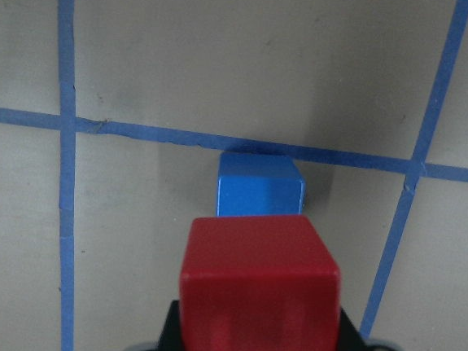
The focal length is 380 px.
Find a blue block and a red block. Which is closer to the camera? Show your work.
Blue block: pixel (259, 185), depth ≈ 21.2 cm
Red block: pixel (260, 274), depth ≈ 11.6 cm
Depths: 11.6 < 21.2
Closer: red block
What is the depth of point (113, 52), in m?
0.234
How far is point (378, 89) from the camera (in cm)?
24.1
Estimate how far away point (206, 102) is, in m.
0.244
